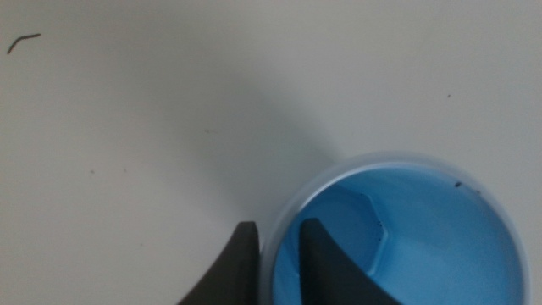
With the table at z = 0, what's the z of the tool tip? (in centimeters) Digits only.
4.9
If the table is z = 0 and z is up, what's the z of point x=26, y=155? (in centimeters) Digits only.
0.0
